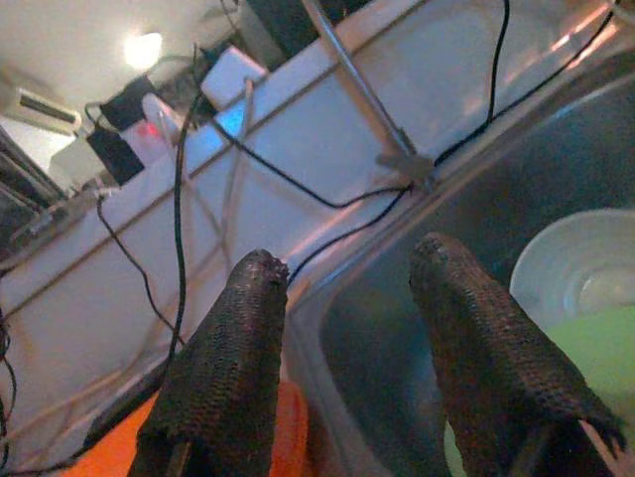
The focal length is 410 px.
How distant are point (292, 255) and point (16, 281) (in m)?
0.332

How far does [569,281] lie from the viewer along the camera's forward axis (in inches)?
15.91

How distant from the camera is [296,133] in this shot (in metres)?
0.521

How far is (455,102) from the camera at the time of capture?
1.852ft

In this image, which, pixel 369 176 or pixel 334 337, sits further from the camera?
pixel 369 176

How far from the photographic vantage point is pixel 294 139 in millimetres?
521

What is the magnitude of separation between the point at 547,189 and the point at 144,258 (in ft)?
1.669

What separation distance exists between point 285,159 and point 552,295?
345mm

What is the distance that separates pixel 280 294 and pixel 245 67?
433mm

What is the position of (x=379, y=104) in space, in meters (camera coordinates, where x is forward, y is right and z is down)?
(0.485, 0.070, -0.165)

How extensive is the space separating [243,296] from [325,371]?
278 millimetres

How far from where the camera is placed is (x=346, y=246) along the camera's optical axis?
1.773 ft

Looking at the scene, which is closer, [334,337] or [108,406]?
[334,337]

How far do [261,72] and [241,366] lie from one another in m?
0.458

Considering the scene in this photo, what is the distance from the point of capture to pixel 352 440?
0.787 ft

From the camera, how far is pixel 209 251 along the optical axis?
0.521 metres

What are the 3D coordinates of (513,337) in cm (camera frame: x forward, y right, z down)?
(6.4, 3.0, 1.5)

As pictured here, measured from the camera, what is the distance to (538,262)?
415 mm

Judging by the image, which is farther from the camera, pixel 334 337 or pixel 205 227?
pixel 205 227

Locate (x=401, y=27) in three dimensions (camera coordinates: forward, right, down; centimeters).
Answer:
(52.0, 10.4, -28.0)

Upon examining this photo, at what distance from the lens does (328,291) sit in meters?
0.465
